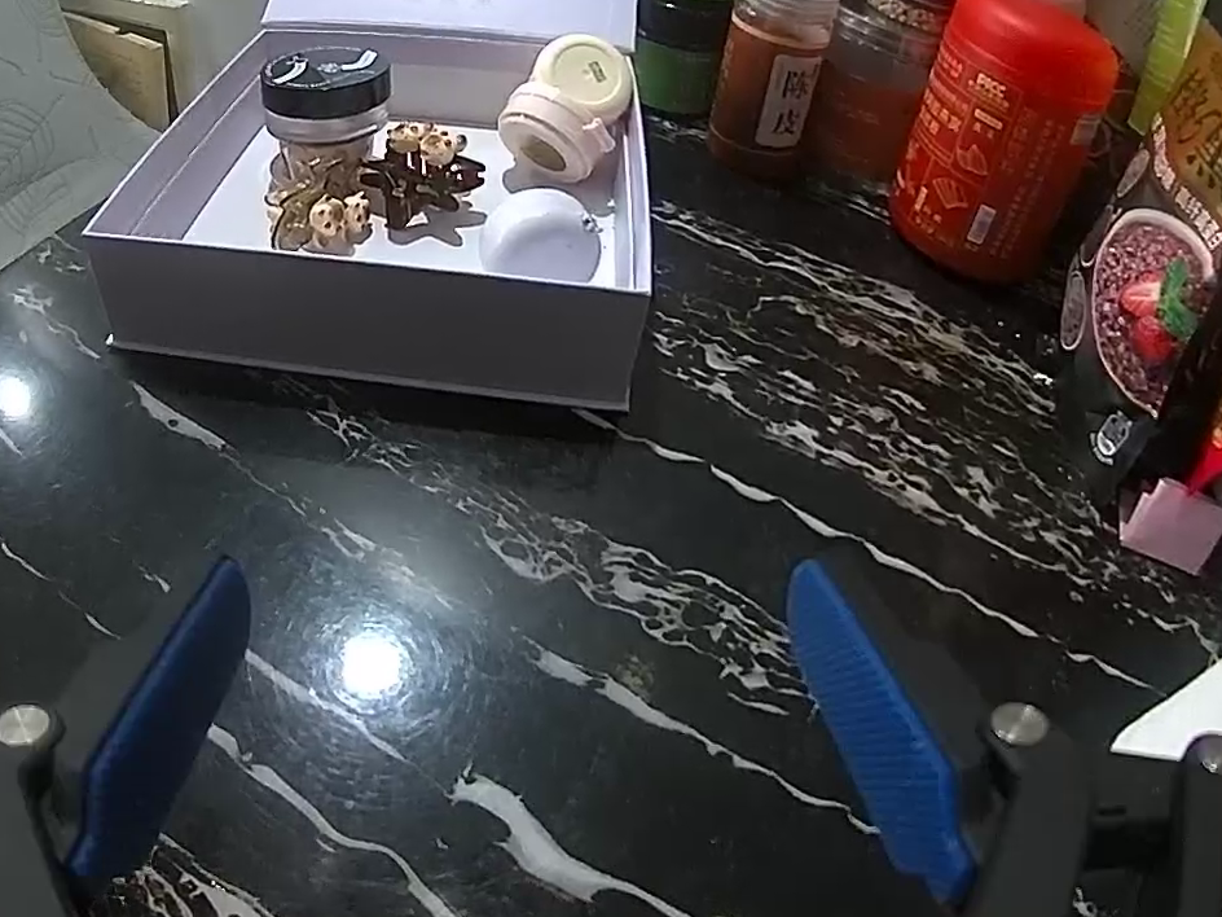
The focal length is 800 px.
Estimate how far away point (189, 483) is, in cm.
27.6
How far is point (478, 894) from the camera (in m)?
0.18
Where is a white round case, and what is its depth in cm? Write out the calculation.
Location: (541, 238)
Edge pixels: (482, 228), (601, 239)
Span in the image = √((601 - 482)² + (239 - 228)²) = 120 px
Physical span ≈ 5.0 cm
Distance = focal length × physical span / span in the image = 800 × 5.0 / 120 = 33.3 cm
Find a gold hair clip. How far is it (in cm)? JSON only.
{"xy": [315, 210], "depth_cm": 35.8}
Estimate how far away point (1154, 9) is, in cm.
37.5
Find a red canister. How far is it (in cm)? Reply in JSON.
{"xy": [999, 135], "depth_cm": 35.0}
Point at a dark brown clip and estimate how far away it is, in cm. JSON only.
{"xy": [425, 187], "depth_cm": 38.4}
